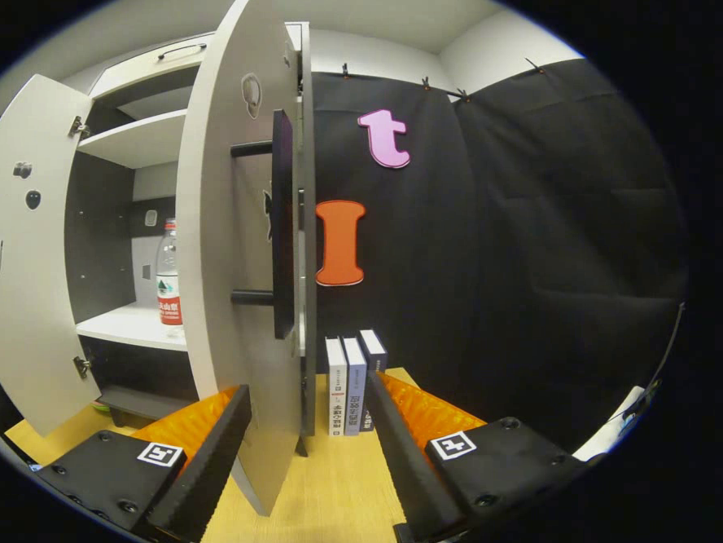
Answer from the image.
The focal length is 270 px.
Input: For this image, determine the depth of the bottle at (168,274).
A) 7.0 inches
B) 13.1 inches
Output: B)
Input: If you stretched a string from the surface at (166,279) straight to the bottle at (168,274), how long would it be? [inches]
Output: 0.4 inches
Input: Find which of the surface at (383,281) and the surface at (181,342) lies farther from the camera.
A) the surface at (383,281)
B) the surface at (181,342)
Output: A)
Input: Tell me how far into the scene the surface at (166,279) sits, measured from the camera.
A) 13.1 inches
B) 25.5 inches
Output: A)
